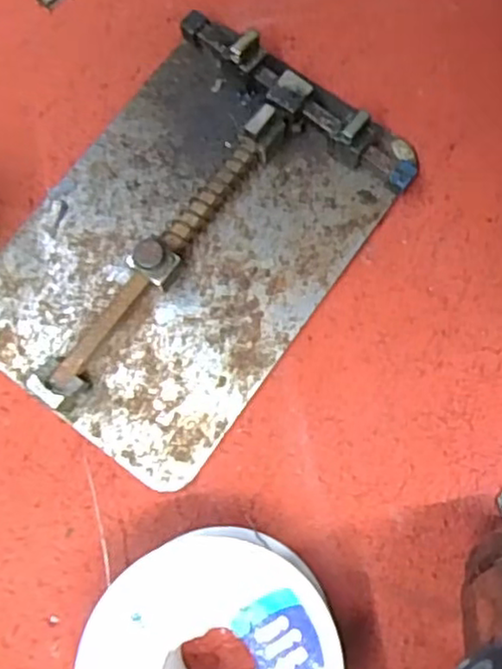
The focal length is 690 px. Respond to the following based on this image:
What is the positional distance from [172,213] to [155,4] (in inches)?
2.76

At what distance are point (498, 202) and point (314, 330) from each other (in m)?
0.07

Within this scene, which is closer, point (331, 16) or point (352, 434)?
point (352, 434)

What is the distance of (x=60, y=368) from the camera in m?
0.18

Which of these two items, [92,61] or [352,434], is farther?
[92,61]

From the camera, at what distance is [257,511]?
180 mm

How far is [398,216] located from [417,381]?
4.7cm

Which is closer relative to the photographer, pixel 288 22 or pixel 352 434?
pixel 352 434

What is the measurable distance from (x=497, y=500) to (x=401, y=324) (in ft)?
0.17

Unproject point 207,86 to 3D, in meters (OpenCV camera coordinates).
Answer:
(-0.013, -0.074, 0.199)

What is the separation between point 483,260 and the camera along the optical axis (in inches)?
7.45

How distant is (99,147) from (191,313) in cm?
5.6

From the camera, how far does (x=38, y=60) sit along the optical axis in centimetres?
20.6

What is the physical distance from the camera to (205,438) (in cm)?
18.1

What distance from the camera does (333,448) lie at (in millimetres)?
183

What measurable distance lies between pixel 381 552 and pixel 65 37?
0.17 meters

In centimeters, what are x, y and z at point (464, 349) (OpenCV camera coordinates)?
(5.9, 0.4, 18.5)

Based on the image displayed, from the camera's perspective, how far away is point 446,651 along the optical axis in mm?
172

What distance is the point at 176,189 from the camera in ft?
0.64

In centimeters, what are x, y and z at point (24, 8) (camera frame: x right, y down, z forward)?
(-7.0, -10.1, 20.9)

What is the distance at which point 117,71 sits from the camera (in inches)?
8.04
